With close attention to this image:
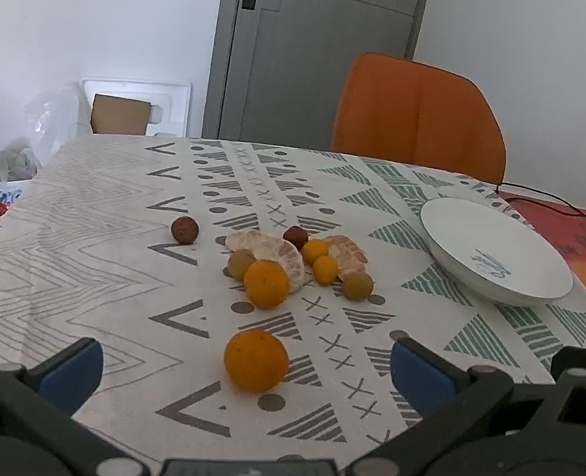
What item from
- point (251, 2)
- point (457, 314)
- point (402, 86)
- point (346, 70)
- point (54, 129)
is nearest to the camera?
point (457, 314)

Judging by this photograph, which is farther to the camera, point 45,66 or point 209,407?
point 45,66

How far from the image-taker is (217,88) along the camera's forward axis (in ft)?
5.72

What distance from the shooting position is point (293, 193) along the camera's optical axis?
529 millimetres

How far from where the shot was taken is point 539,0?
3.567ft

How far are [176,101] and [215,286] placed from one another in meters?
1.54

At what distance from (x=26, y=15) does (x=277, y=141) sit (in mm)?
1239

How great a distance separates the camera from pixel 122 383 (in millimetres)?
251

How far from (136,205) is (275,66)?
4.852ft

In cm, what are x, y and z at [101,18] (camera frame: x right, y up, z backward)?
(-74.7, 88.4, -147.2)

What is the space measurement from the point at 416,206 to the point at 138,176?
1.204 feet

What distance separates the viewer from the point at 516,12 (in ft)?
3.94

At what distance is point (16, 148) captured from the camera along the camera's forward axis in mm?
1533

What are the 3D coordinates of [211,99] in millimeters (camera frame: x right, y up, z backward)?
(-335, 583, -1763)

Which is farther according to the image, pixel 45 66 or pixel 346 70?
pixel 346 70

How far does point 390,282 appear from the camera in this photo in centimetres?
42.1

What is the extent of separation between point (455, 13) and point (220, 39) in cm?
97.1

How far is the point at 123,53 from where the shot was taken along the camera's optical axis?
5.160ft

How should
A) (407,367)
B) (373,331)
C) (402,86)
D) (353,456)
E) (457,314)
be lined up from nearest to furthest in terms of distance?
1. (407,367)
2. (353,456)
3. (373,331)
4. (457,314)
5. (402,86)

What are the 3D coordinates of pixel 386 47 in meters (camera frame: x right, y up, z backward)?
(0.434, 0.847, -1.806)

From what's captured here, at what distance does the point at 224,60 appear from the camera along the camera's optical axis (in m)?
1.69

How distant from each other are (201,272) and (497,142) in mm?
891

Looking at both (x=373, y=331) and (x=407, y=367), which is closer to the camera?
(x=407, y=367)
